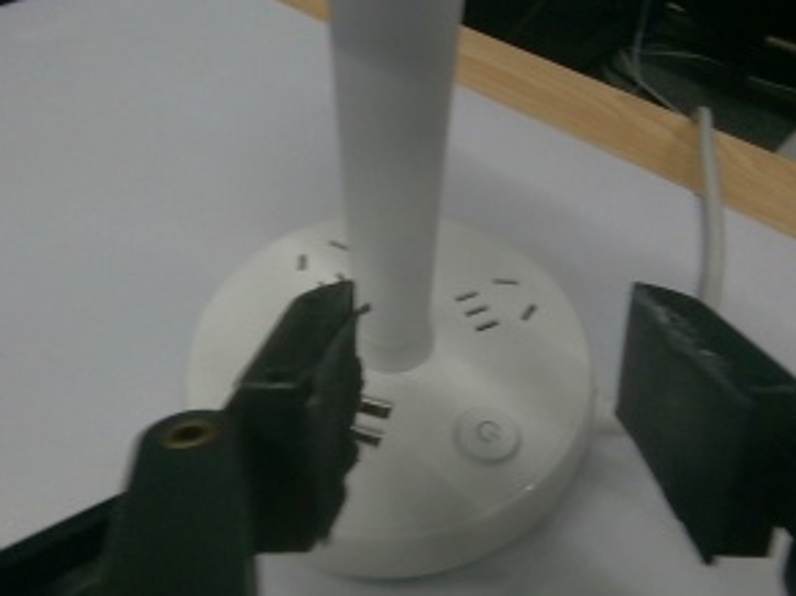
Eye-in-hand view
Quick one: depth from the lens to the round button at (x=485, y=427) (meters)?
~0.152 meters
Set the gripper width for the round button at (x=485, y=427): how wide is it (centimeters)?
~1.5 centimeters
